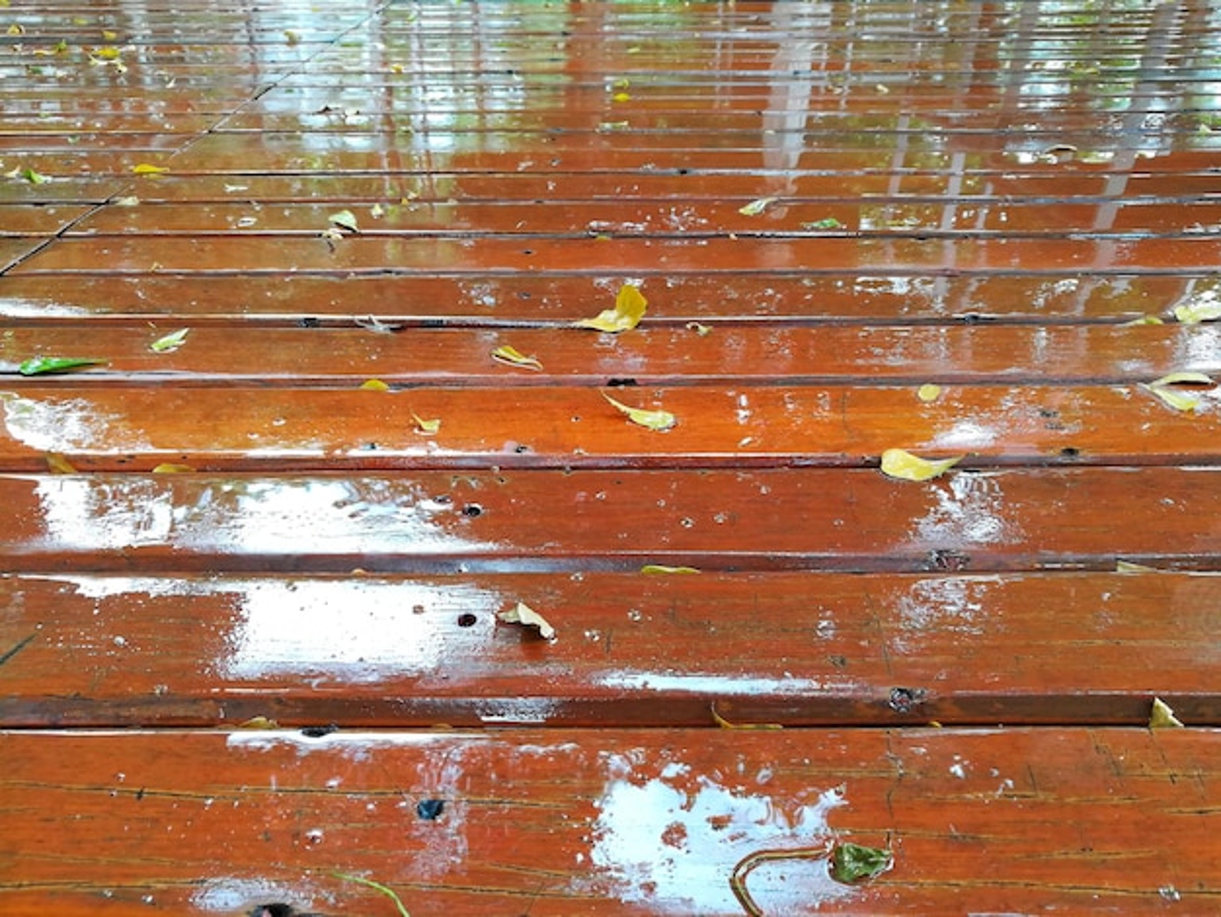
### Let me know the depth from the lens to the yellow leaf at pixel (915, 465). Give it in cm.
Roughly 90.7 cm.

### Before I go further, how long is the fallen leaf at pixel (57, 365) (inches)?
It's about 2.6 in long.

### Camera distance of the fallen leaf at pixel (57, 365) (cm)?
About 103.6 cm from the camera.

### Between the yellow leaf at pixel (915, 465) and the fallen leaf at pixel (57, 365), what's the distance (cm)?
~65.0 cm

